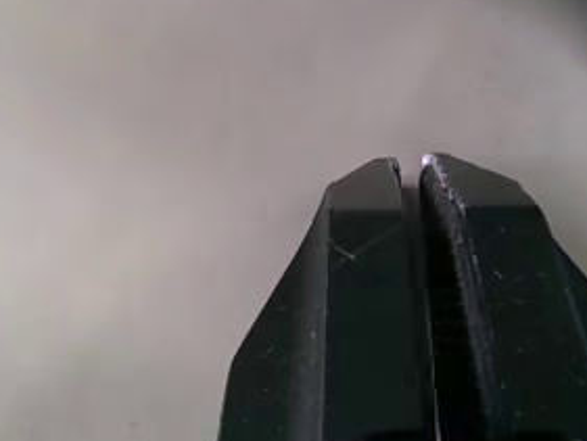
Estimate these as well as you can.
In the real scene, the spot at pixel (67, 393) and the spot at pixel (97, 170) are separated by 2.8 cm, point to point.
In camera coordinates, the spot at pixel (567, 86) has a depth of 11.0 cm.
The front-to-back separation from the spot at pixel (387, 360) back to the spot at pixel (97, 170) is 4.5 cm.
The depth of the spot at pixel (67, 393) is 10.3 cm.
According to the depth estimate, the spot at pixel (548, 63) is 11.1 cm from the camera.
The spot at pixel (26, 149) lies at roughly 11.0 cm from the camera.
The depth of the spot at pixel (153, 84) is 11.0 cm.
